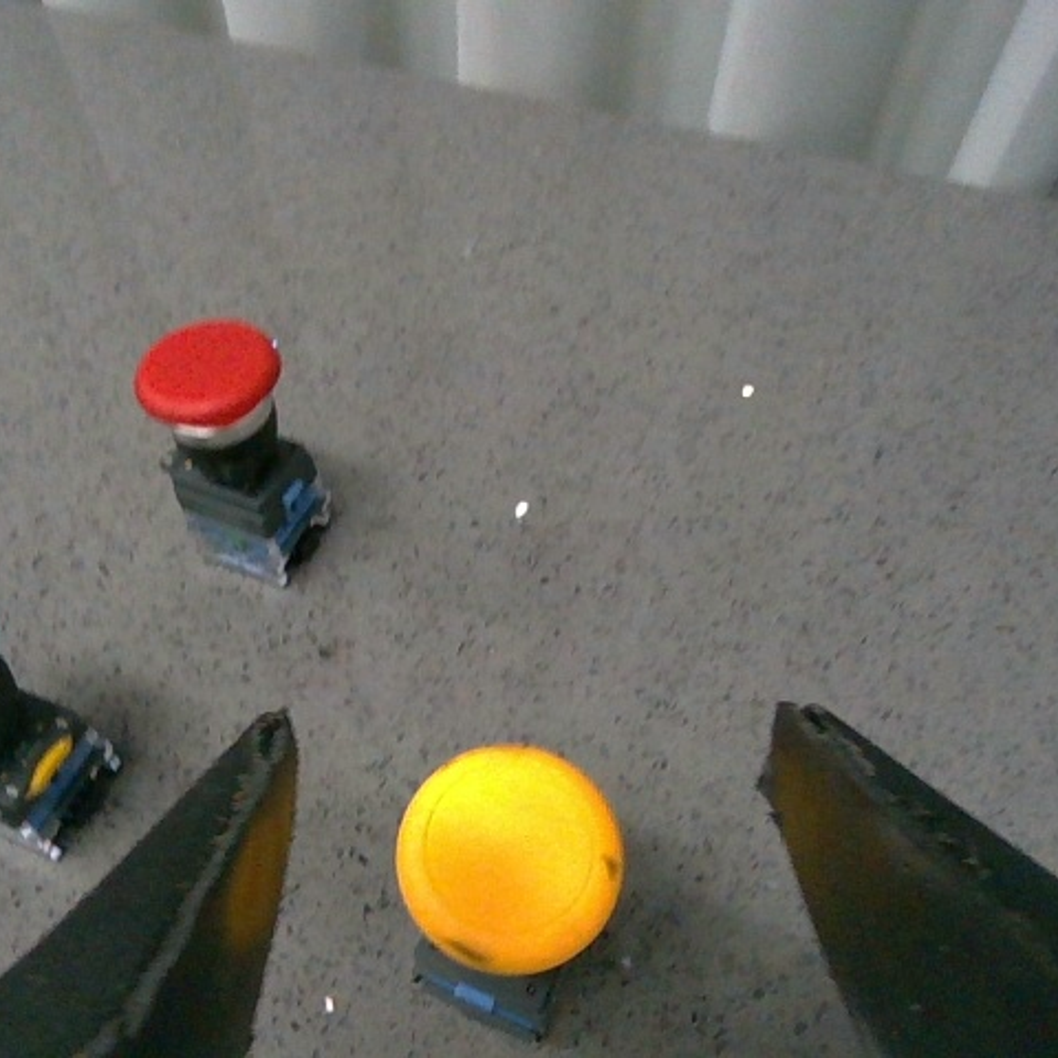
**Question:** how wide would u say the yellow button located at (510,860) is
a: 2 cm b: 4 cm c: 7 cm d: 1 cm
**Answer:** b: 4 cm

